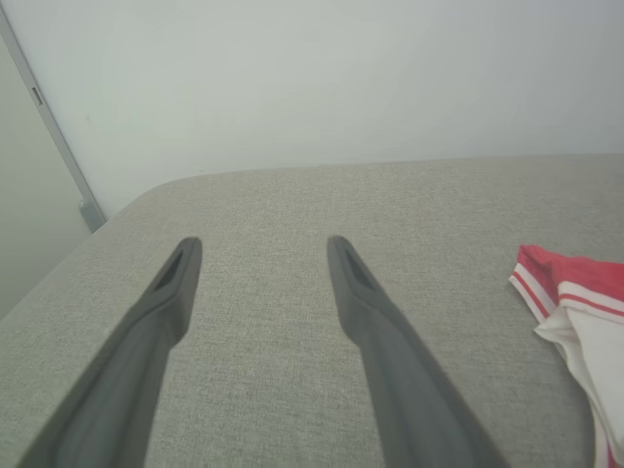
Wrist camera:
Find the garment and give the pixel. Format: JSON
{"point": [610, 285]}
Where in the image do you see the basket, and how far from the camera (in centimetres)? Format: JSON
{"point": null, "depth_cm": null}
